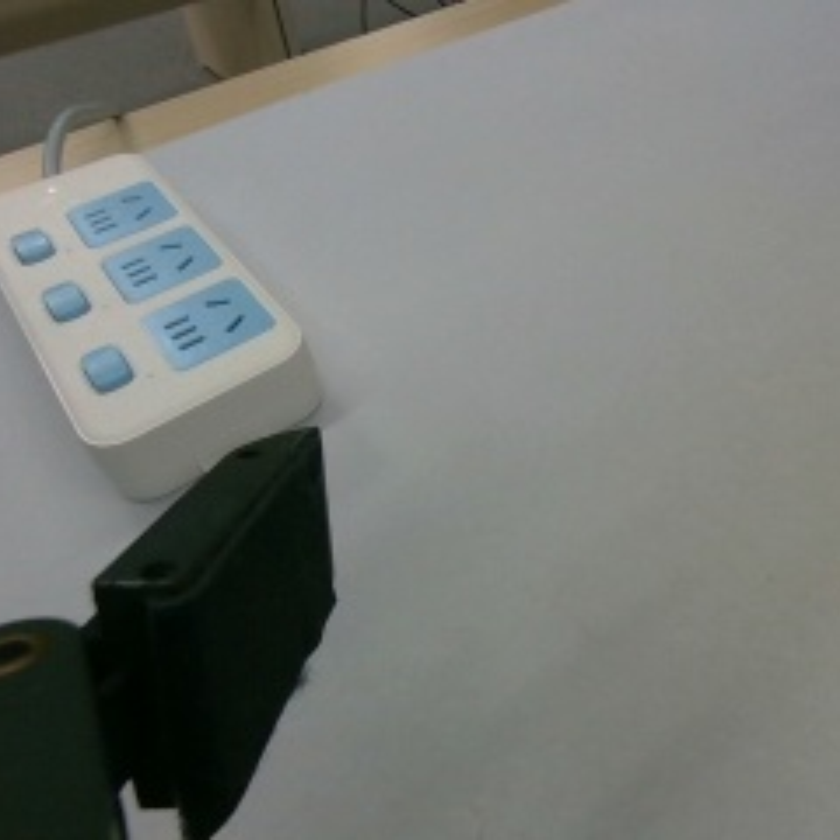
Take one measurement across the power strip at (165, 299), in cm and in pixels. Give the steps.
True size ≈ 6.8 cm
Endpoints: (44, 364), (236, 262)
Size in pixels = sqrt((236 - 44)^2 + (364 - 262)^2) = 217 px
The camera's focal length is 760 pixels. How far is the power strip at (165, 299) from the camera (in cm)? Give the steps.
Distance = focal length * true size / size in pixels = 760 * 6.8 / 217 = 23.8 cm
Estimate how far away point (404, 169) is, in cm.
36.2
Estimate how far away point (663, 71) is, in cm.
43.0
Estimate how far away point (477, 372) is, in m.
0.268
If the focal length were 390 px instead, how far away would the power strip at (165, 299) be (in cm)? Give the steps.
Distance = focal length * true size / size in pixels = 390 * 6.8 / 217 = 12.2 cm
